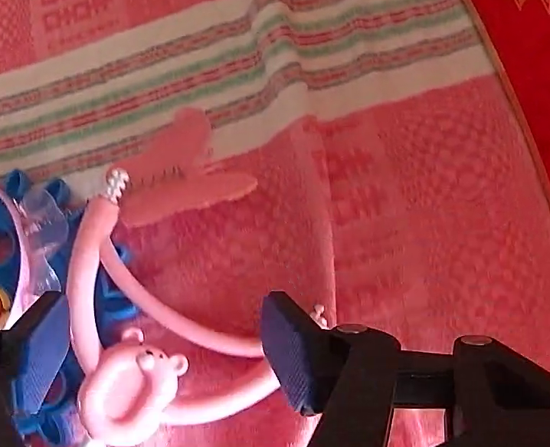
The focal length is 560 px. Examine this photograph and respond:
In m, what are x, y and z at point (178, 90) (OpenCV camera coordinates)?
(-0.042, -0.059, 0.249)

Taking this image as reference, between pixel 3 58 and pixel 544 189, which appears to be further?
pixel 3 58

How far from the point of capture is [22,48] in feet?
0.852

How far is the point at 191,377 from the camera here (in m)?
0.211

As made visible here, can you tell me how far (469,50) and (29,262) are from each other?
210mm

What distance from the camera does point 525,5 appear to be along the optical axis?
0.667 feet

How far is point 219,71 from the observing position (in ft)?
0.820

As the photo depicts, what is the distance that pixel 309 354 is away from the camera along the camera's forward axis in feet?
0.336

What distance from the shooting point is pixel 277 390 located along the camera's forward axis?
205 mm

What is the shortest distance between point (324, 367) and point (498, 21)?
189mm

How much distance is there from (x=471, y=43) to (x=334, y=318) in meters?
0.140

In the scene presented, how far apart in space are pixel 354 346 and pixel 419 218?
139 mm

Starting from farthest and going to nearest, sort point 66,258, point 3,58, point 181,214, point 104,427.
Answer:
1. point 3,58
2. point 181,214
3. point 66,258
4. point 104,427

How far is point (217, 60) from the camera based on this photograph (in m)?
0.251

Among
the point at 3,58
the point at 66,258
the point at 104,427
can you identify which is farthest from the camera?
the point at 3,58

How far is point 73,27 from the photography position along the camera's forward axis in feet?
0.863

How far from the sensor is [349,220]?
0.744ft

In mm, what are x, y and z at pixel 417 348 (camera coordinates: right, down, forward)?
(55, 48, 211)

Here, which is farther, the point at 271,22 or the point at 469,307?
the point at 271,22

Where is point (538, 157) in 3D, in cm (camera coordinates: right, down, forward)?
(11.2, -2.5, 22.4)

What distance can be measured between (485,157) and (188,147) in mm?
126

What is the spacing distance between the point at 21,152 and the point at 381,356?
0.209 meters
